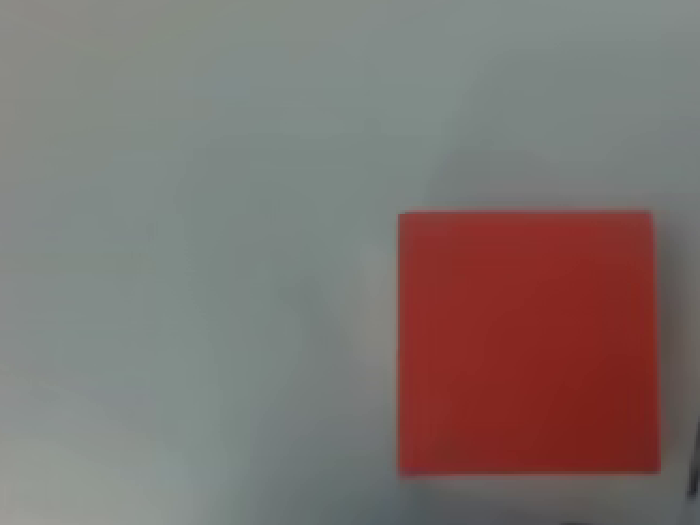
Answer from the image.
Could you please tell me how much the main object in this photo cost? I'm sorry, but I can't tell its price from a photo.
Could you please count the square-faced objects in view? There is one square-faced object in view.
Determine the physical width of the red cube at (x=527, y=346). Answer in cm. 3.9
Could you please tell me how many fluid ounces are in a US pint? There are 16 US fluid ounces in a US pint.
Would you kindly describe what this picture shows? The picture shows a slightly blurry view of a plain red, square-faced block against a smooth, pale grey surface, with a bit of something dark at the right edge.
